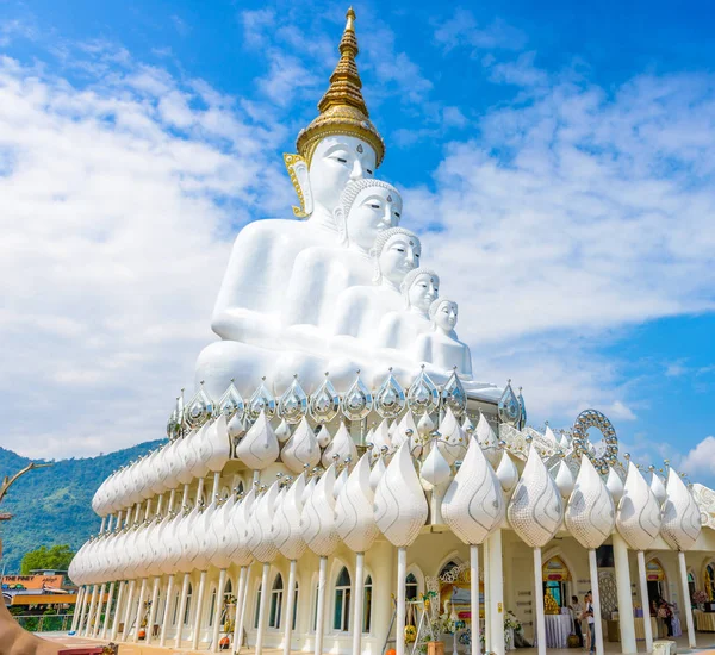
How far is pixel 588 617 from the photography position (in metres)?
14.5

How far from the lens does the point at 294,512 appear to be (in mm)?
14984

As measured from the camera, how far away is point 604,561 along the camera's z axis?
1731 centimetres

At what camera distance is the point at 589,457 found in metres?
15.0

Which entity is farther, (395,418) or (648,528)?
(395,418)

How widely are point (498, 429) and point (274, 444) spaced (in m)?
7.11

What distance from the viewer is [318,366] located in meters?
21.3

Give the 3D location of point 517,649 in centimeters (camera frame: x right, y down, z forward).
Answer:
(363, 730, 1512)

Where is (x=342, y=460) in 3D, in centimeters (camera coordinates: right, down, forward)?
(-42, 376, 1889)

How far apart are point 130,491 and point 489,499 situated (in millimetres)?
16475

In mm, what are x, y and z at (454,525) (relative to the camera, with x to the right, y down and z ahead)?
(1791, 3659, 12305)

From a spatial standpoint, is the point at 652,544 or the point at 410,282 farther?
the point at 410,282

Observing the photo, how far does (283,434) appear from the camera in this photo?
65.9ft

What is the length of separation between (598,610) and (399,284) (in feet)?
45.7

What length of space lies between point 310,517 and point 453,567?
3.91 metres

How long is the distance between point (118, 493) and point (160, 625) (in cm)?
521

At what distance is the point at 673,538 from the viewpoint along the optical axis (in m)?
14.8

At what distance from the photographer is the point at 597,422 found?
16547 mm

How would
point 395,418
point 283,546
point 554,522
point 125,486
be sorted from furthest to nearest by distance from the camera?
1. point 125,486
2. point 395,418
3. point 283,546
4. point 554,522

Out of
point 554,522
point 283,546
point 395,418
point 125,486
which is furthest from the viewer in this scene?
point 125,486

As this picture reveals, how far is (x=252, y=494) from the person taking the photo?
16547 mm

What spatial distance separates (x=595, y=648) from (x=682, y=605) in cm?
581
